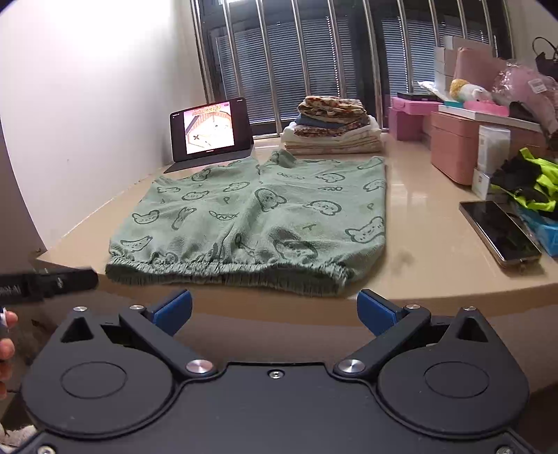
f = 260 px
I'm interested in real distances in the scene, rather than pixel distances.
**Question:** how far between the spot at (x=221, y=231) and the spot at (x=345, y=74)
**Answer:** 0.828 metres

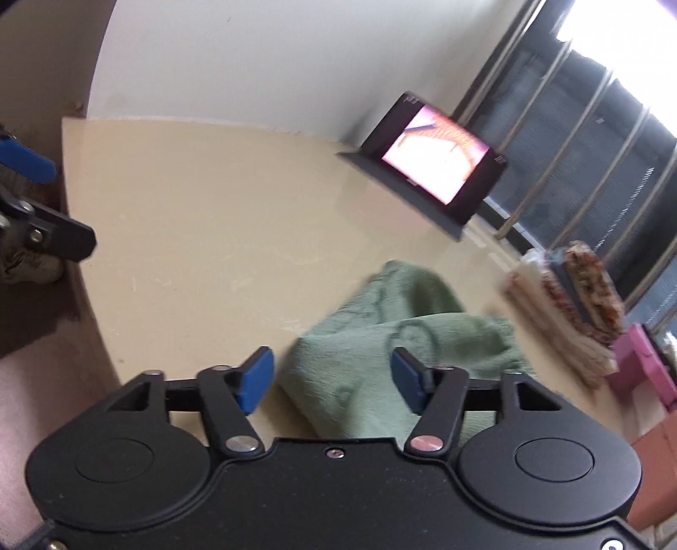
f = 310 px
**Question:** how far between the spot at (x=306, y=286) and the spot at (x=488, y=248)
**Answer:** 0.513 metres

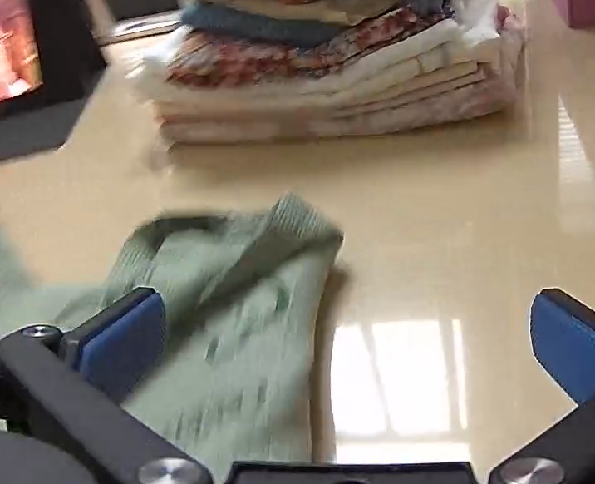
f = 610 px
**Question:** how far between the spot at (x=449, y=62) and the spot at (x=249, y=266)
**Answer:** 0.190 metres

